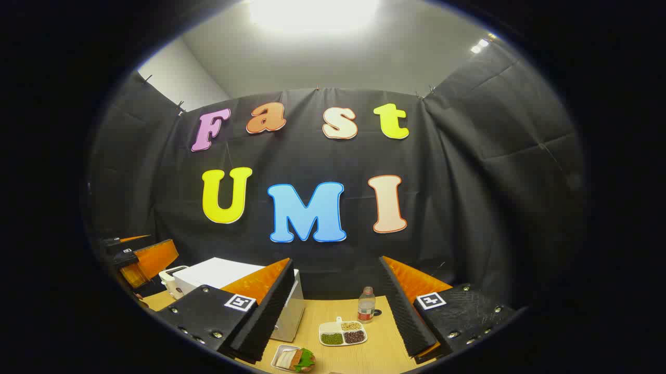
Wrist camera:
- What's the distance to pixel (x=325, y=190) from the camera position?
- 29.4 in.
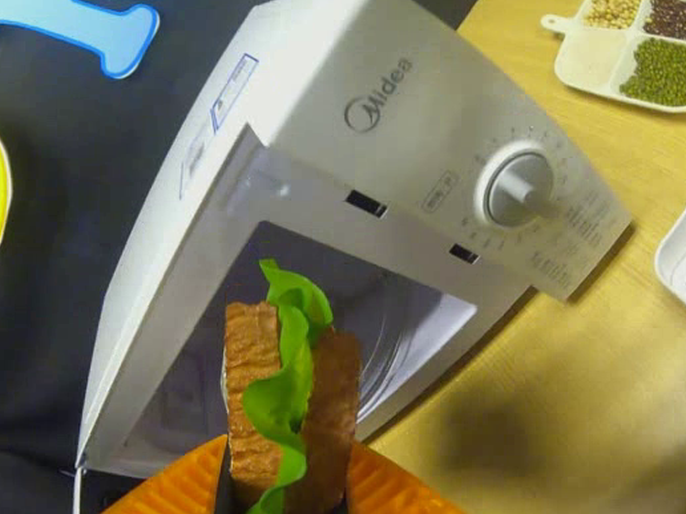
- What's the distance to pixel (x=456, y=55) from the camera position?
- 5.4 in.
